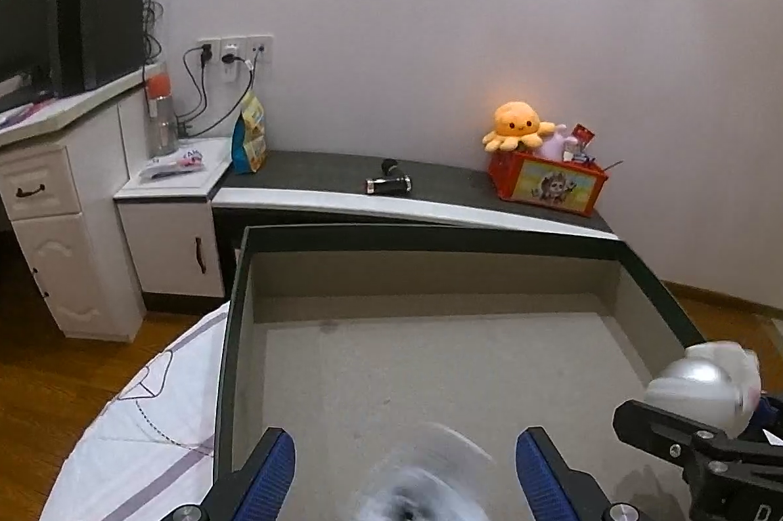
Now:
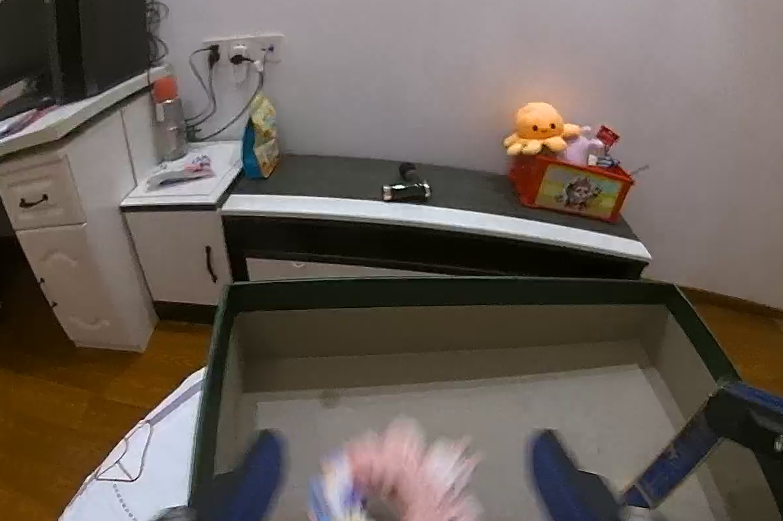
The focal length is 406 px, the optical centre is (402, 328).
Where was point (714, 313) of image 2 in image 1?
[693, 306]
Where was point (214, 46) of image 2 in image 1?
[206, 46]
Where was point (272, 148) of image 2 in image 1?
[260, 144]
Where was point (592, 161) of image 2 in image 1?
[567, 157]
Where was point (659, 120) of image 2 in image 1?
[633, 119]
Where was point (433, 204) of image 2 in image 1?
[414, 197]
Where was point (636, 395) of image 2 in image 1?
[595, 337]
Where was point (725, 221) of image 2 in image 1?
[700, 217]
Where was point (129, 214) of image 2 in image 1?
[122, 206]
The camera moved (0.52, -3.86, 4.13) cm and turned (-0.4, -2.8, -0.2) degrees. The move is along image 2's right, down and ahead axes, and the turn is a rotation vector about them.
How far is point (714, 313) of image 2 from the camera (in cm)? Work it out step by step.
In image 1: (693, 306)
Lens distortion: too large to triangulate
Depth by eye ≈ 156.6 cm
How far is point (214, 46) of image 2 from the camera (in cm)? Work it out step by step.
In image 1: (206, 46)
Lens distortion: too large to triangulate
Depth by eye ≈ 86.8 cm
